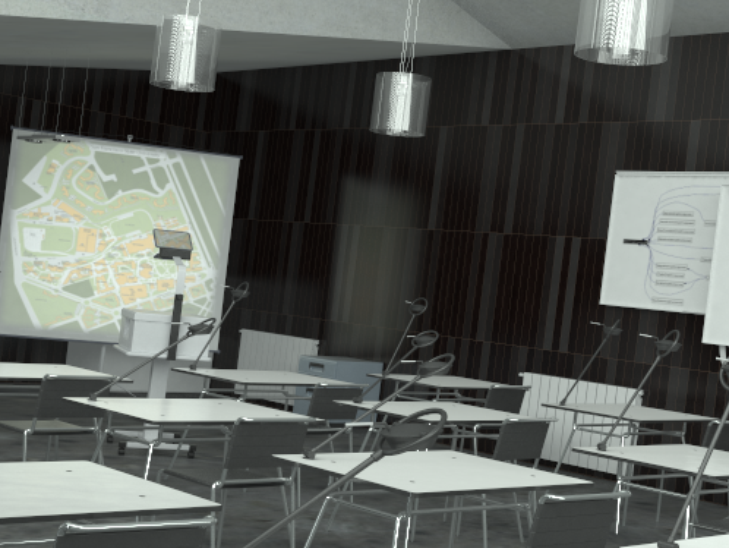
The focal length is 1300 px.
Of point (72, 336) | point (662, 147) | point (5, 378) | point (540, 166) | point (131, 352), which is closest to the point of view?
point (5, 378)

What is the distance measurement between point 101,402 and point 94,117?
7.46 m

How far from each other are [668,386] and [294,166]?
4.62 meters

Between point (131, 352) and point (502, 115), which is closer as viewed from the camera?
point (131, 352)

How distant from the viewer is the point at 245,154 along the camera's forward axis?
1289cm

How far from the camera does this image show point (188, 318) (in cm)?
846

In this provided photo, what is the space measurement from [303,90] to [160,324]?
451cm

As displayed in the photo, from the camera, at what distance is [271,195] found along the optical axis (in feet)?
41.1

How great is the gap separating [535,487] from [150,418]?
1.63 m

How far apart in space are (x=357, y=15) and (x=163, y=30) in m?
2.51

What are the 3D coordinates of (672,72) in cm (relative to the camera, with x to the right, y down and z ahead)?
(223, -146, 935)

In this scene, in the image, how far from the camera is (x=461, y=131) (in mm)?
10796

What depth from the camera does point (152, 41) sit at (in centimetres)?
945

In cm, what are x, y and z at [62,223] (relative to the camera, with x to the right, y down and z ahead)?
(-263, -44, 1136)

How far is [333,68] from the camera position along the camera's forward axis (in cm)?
1207

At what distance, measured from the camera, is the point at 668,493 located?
5313 millimetres

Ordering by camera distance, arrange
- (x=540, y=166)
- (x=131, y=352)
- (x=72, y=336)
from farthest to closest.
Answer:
(x=72, y=336), (x=540, y=166), (x=131, y=352)

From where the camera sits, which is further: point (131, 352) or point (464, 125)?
point (464, 125)

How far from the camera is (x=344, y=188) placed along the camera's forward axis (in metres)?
11.8

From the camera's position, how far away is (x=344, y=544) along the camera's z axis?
626 cm

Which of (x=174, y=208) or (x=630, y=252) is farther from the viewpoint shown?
(x=174, y=208)

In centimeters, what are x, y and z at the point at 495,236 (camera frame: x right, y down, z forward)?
(105, -30, 1040)

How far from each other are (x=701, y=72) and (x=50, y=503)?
704 cm
